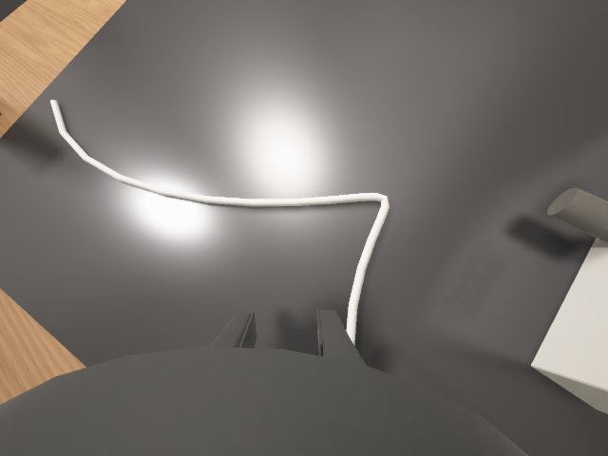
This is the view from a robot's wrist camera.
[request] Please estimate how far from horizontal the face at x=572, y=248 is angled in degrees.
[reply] 0°
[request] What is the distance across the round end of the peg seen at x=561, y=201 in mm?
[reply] 14 millimeters
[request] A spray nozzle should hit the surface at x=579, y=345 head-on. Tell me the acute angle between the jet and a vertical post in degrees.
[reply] 90°
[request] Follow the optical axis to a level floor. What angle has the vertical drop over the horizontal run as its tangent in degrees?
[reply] 70°
